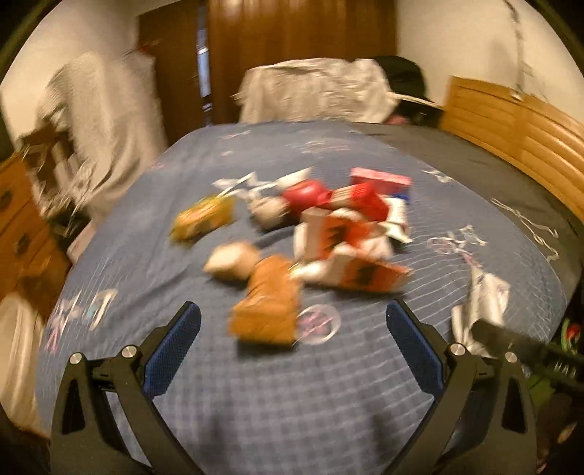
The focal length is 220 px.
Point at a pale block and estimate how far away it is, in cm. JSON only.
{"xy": [233, 261], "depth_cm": 22.4}
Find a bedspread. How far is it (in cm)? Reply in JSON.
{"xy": [292, 402], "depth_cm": 14.0}
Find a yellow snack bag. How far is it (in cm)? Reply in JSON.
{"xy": [203, 219], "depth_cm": 30.9}
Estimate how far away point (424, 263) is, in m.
0.263
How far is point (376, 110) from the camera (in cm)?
136.0
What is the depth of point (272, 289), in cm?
19.3
